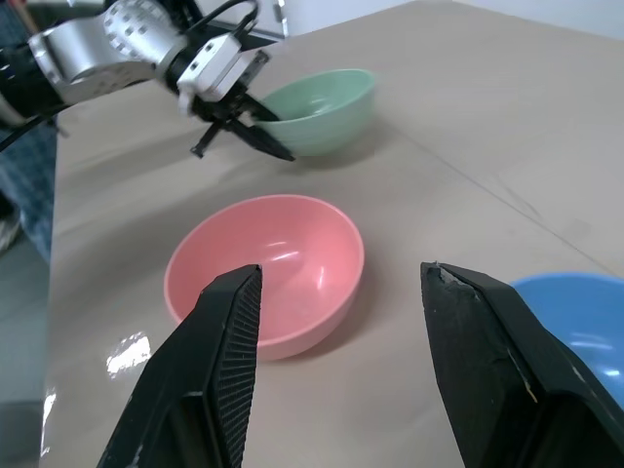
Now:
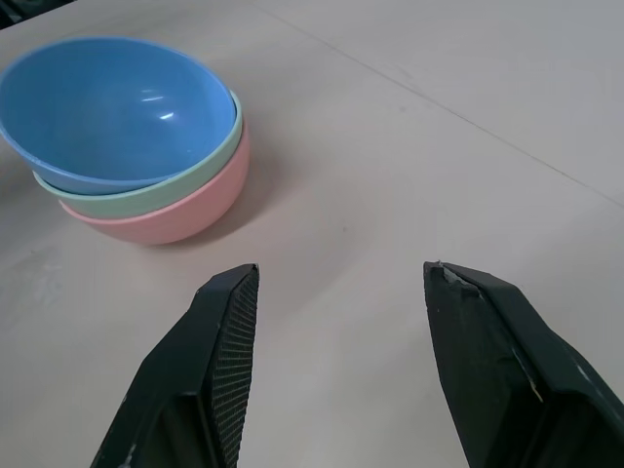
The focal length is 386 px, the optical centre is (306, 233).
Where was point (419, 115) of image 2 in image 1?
[525, 233]
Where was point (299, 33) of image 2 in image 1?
[393, 128]
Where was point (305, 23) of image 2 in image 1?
[399, 119]
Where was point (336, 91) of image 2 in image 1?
[435, 194]
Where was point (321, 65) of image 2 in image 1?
[417, 164]
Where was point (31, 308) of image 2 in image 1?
[118, 388]
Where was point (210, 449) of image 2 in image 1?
on the gripper
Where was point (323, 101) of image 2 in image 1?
[421, 203]
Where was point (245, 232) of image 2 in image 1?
[346, 340]
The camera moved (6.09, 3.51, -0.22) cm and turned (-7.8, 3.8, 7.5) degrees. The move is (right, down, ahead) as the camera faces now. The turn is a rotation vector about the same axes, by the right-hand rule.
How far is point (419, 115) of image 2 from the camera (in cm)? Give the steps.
Match in image 1: (525, 233)
Lens distortion: small
Without the rotation = (525, 233) rotated by (7.8, -3.8, -7.5) degrees = (490, 155)
Parallax in x = 490 - 419 = 71 px
Pixels from centre = 490 - 306 = 184 px
Depth = (focal length × move right - pixels from centre × move ahead) / parallax = (386 × 6.09 - 184 × (-0.22)) / 71 = (2350.74 - (-40.48)) / 71 = 2391.22 / 71 = 33.7 cm
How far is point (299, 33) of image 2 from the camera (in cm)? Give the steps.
Match in image 1: (393, 128)
Lens distortion: small
Without the rotation = (393, 128) rotated by (7.8, -3.8, -7.5) degrees = (352, 61)
Parallax in x = 352 - 299 = 53 px
Pixels from centre = 352 - 306 = 46 px
Depth = (focal length × move right - pixels from centre × move ahead) / parallax = (386 × 6.09 - 46 × (-0.22)) / 53 = (2350.74 - (-10.12)) / 53 = 2360.86 / 53 = 44.5 cm
